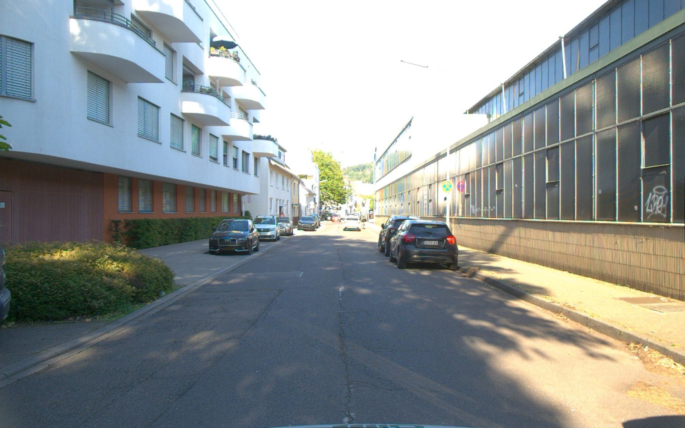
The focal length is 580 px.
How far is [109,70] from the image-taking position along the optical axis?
20.3m

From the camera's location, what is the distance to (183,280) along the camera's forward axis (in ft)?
46.1

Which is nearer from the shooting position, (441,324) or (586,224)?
(441,324)

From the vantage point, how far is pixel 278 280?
13810 millimetres

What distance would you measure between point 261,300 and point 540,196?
9416 mm

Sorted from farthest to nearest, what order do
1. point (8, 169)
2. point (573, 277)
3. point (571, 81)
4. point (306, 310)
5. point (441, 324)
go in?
1. point (8, 169)
2. point (571, 81)
3. point (573, 277)
4. point (306, 310)
5. point (441, 324)

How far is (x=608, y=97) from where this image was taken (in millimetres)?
12418

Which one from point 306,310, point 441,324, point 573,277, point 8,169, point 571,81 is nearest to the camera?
point 441,324

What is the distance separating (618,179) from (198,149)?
80.6 ft

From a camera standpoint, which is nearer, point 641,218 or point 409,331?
point 409,331

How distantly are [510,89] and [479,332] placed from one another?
32941 mm

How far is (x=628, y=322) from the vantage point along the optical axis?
7865 millimetres

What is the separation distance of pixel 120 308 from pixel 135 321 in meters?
0.87

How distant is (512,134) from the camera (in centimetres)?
1905

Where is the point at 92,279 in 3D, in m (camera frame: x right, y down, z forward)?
(-4.24, 1.10, 9.57)

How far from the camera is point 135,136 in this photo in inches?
896

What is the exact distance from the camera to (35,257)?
9.39 m

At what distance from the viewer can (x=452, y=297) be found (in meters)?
11.1

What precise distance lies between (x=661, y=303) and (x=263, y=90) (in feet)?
124

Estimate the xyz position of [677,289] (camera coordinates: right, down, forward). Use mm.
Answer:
(5586, 1271, 9770)

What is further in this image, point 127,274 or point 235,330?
point 127,274

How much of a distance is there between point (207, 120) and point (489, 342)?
26593 mm

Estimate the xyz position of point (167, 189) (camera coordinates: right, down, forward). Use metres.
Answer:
(-9.82, -1.10, 31.27)
